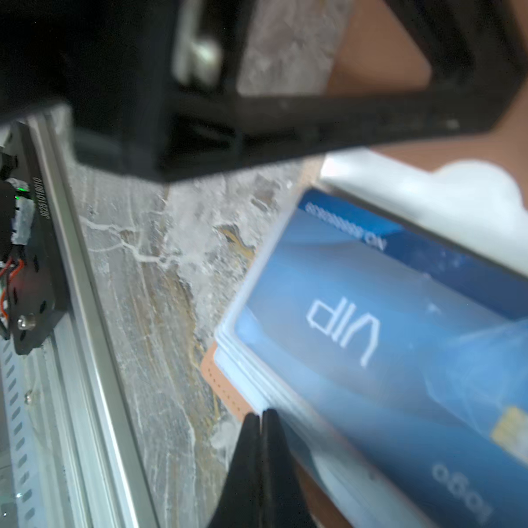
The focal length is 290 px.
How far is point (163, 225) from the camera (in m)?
0.158
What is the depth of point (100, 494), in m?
0.164
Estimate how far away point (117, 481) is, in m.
0.157
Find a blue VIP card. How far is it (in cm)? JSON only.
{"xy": [481, 386], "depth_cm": 6.5}
